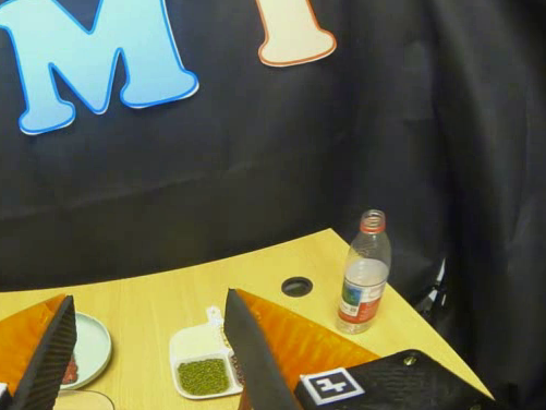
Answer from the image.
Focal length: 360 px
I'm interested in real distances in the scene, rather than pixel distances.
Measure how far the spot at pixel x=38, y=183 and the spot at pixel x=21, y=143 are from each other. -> 9.9 cm.
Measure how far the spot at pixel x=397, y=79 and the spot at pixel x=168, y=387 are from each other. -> 76.6 cm.
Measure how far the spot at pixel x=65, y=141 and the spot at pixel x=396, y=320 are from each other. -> 68.2 cm.
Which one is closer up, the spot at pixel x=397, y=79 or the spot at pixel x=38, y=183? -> The spot at pixel x=38, y=183.
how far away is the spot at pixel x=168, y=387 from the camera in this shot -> 42.1 cm.
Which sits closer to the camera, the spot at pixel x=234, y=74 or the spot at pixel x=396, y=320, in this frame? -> The spot at pixel x=396, y=320.
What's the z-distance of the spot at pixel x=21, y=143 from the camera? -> 51.9 cm.
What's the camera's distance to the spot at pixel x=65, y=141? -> 55.3 cm.
